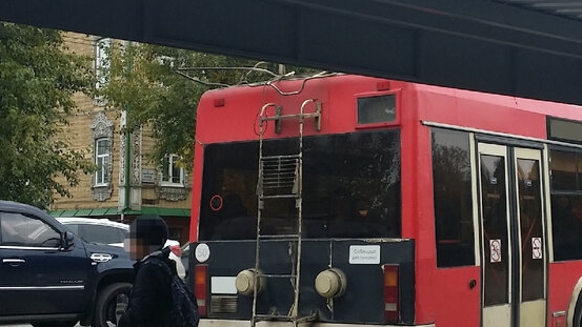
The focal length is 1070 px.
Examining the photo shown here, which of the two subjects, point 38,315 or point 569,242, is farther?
point 38,315

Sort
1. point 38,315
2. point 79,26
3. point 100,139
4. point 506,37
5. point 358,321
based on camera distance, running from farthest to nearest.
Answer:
point 100,139 → point 38,315 → point 358,321 → point 506,37 → point 79,26

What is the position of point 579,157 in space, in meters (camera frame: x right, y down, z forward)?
(3.44, -0.08, 12.49)

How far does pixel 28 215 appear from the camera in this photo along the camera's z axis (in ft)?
51.4

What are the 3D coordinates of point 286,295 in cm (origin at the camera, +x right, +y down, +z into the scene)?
(-4, 130, 1046)

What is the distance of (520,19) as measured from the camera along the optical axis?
21.6ft

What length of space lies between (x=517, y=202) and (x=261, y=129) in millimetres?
2860

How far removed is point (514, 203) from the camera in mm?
11270

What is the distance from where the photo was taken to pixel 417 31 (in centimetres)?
765

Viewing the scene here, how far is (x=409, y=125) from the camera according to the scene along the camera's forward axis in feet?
33.0

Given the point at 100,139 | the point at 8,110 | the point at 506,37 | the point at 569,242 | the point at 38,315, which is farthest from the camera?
the point at 100,139

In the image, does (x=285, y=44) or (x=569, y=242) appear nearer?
(x=285, y=44)

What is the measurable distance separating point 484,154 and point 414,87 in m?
1.29

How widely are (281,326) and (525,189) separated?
3157 millimetres

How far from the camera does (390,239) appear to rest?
9.93 m

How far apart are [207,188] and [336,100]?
1.75 m

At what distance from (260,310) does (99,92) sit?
17.4 meters

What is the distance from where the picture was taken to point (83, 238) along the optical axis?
17767 mm

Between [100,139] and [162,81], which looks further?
[100,139]

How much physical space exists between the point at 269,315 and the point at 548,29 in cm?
475

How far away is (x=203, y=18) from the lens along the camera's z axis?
652 centimetres

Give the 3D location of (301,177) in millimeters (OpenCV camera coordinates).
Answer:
(107, 136, 10580)

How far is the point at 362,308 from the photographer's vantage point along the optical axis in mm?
9962
